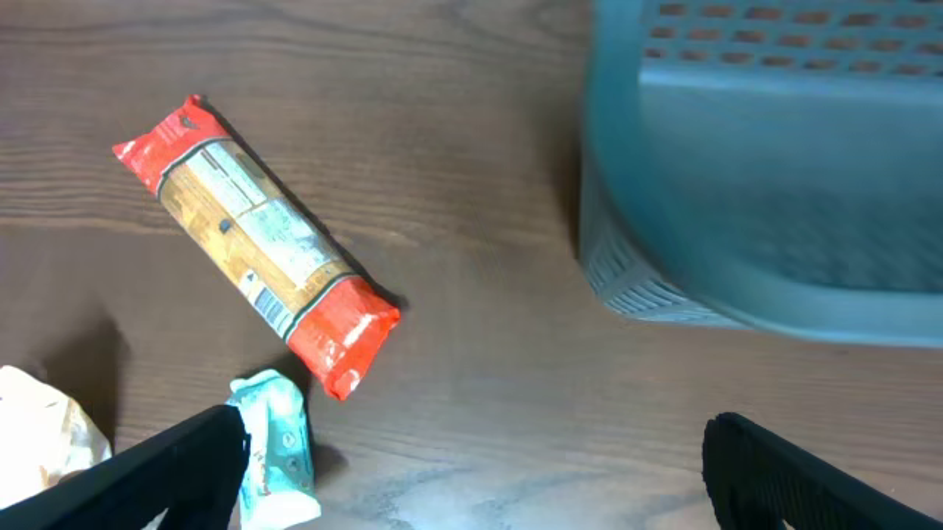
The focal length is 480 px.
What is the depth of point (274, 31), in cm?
48.8
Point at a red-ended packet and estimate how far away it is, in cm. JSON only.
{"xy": [321, 308], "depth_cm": 37.6}
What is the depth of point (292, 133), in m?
0.458
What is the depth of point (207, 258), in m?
0.429
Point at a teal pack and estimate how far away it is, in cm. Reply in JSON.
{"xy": [280, 505], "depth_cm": 32.7}
